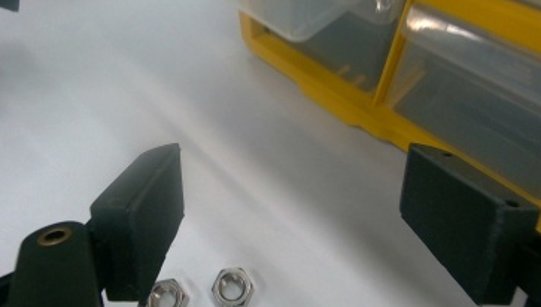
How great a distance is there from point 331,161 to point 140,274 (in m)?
0.185

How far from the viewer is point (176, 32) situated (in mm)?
331

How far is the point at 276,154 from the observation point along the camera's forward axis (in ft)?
0.805

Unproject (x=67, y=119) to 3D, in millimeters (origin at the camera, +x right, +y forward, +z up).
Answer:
(-173, 270, 29)

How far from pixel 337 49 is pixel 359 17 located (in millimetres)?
36

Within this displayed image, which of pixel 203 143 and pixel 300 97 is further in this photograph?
pixel 300 97

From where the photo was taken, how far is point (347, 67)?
0.779ft

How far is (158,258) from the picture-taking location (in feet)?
0.260

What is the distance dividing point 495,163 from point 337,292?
0.121m

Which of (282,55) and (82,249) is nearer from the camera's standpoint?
(82,249)

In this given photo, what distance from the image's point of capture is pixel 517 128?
0.172 m

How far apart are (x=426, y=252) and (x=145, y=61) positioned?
0.931ft

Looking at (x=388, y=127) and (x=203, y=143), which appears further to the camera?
(x=203, y=143)

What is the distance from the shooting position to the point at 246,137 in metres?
0.254

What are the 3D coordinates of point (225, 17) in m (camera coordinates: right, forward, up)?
(-0.048, 0.341, 0.145)

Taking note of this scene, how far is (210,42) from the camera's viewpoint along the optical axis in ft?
1.050

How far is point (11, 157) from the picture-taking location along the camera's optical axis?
0.820ft

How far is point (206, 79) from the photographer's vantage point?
11.49 inches

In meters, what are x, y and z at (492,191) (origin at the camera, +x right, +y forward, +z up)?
(0.048, 0.072, -0.008)

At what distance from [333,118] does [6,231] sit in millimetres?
249

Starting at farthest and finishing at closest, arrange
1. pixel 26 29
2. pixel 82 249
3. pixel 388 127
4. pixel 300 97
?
pixel 26 29 > pixel 300 97 > pixel 388 127 > pixel 82 249

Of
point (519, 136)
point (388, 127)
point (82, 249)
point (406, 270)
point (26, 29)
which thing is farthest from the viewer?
point (26, 29)

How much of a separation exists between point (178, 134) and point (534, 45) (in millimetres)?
223
